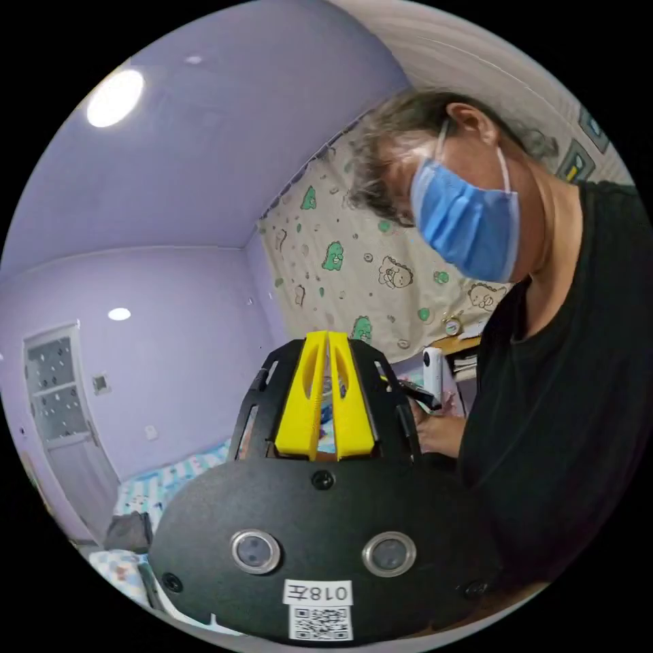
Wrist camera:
* **pixel (400, 245) camera depth:** 1.3 metres.
* **pixel (242, 358) depth value:** 2.3 metres.
* **distance from camera to pixel (473, 325):** 1.0 metres.
* **measured depth of pixel (179, 378):** 1.6 metres.
* **pixel (181, 204) / pixel (179, 378) distance:** 1.9 metres.
* **pixel (254, 282) observed depth:** 2.7 metres.
* **Distance (pixel (242, 358), pixel (473, 325)):** 2.4 metres.
